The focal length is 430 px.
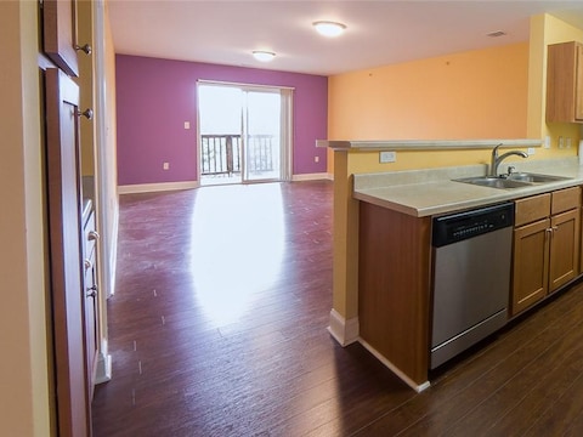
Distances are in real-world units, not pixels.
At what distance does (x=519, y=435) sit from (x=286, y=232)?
139 inches

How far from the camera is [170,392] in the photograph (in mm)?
1993

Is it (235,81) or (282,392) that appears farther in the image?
(235,81)

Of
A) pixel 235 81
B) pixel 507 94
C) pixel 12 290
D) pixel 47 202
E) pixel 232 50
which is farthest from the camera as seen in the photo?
pixel 235 81

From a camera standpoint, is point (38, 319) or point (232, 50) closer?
point (38, 319)

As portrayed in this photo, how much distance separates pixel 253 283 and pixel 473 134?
4.55 metres

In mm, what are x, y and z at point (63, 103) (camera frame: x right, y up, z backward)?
(-500, 254, -999)

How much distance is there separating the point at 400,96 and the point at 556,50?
3951mm

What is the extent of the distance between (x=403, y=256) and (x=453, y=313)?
40 centimetres

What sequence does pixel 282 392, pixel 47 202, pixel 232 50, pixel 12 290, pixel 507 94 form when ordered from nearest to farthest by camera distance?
1. pixel 12 290
2. pixel 47 202
3. pixel 282 392
4. pixel 507 94
5. pixel 232 50

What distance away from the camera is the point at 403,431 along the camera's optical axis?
169 cm

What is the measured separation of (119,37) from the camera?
5.97 m

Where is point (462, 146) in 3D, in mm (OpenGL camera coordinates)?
(1138, 482, -2764)

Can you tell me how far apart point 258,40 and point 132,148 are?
129 inches

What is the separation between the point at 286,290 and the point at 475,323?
1.44 metres

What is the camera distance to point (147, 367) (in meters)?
2.21

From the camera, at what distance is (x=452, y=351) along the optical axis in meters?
2.07

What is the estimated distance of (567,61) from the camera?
352 centimetres

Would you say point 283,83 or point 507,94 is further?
point 283,83

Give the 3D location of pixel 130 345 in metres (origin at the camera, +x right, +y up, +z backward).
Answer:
(-0.87, -0.69, -2.43)

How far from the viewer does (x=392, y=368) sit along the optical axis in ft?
6.92

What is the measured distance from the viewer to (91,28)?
2046 mm

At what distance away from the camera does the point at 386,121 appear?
7.92 meters
